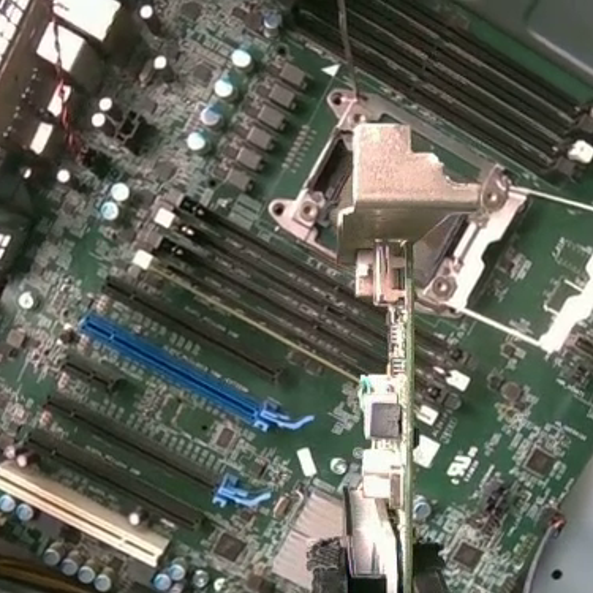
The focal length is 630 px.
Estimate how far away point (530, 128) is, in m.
0.28
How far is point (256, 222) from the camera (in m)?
0.29
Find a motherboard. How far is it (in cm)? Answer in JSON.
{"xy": [158, 432], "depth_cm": 29.8}
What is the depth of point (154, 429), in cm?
29.9
